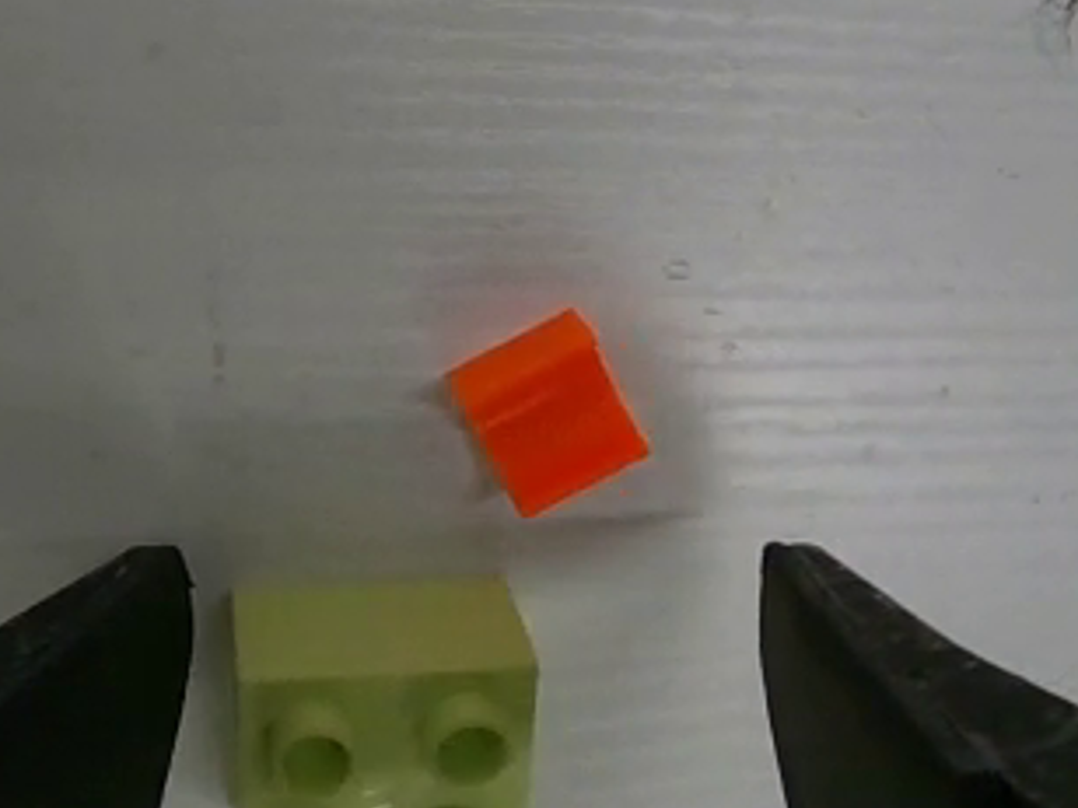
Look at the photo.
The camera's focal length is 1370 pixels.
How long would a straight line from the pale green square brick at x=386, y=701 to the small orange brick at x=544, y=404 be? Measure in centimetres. Around 3.5 centimetres
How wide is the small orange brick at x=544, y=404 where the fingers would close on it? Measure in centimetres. Around 1.5 centimetres
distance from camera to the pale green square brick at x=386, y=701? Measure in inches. Around 5.5 inches
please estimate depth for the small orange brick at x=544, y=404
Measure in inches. Around 5.8 inches
